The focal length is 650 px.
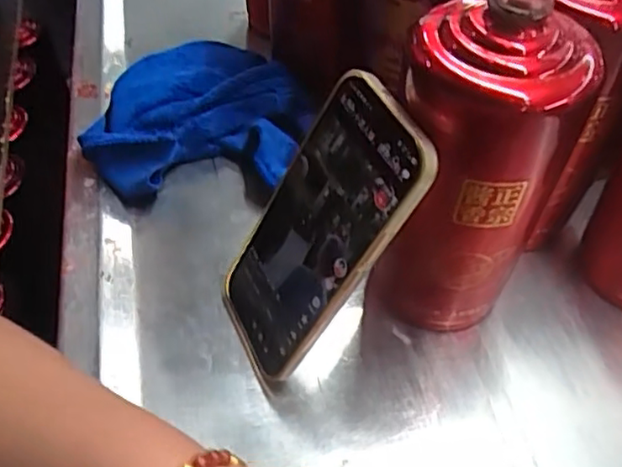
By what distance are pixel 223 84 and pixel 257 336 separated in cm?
19.3

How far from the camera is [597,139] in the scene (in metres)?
0.347

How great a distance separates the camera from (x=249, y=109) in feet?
1.507

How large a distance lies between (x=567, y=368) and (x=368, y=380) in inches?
4.42

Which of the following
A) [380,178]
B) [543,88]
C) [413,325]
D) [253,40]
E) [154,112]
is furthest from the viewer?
[253,40]

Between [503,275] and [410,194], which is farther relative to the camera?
[503,275]

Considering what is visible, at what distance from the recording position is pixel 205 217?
0.431m

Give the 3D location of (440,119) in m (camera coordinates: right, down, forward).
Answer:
(0.057, -0.050, 0.282)

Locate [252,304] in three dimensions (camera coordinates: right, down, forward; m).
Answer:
(-0.033, 0.040, 0.365)

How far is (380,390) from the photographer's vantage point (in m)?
0.355

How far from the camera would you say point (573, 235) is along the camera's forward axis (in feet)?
1.402

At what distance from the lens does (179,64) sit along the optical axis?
0.466 meters

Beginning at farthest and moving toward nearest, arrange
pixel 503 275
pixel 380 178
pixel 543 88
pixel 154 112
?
pixel 154 112, pixel 503 275, pixel 380 178, pixel 543 88

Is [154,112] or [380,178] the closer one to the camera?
[380,178]

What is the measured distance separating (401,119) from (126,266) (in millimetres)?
207

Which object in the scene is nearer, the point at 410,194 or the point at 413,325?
the point at 410,194

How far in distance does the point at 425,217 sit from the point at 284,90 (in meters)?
0.187

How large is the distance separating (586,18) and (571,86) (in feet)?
0.179

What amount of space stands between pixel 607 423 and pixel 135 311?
27.0cm

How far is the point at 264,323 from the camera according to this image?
1.166 feet

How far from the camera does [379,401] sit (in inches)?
13.83

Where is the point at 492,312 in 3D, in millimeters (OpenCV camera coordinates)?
(108, 47, 385)

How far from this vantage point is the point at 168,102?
44.8 centimetres
